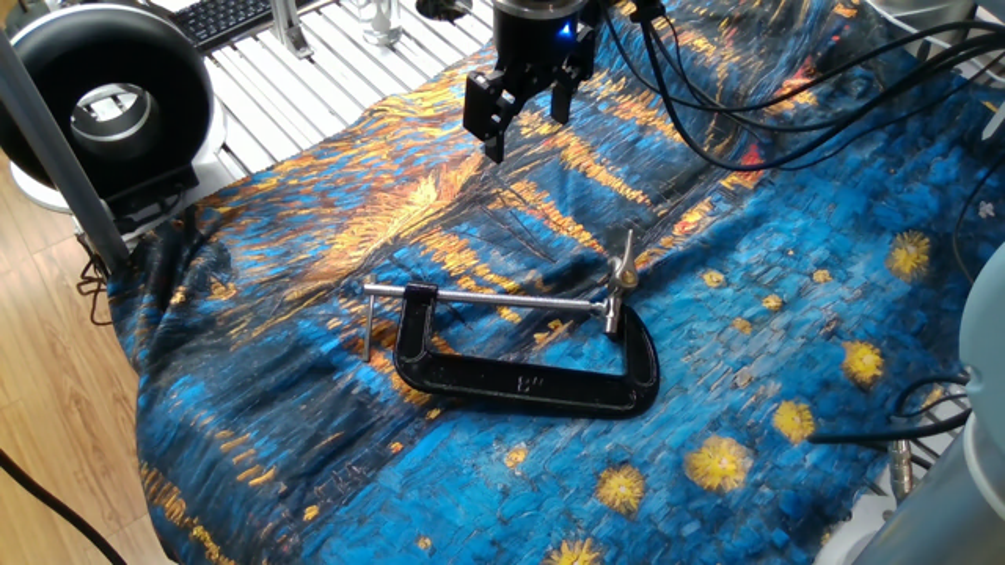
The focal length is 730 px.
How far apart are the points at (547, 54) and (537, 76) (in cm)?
3.5
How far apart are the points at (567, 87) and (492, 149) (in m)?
0.096
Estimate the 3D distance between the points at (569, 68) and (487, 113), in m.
0.131
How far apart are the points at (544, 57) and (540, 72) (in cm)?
4.5
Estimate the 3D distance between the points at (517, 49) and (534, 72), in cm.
3.8
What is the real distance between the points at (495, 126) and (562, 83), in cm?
8.1
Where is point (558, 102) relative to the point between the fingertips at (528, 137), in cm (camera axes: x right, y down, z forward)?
3.1, -3.6, 0.3
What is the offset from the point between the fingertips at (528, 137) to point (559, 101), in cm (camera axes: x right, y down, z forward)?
3.2, -3.7, -0.1
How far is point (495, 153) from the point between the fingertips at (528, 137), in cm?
5.2
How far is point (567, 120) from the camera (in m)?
0.758
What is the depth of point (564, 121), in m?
0.759
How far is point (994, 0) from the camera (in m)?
0.358
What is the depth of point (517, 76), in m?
0.658
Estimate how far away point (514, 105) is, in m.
0.673
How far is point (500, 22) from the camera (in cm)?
62.8
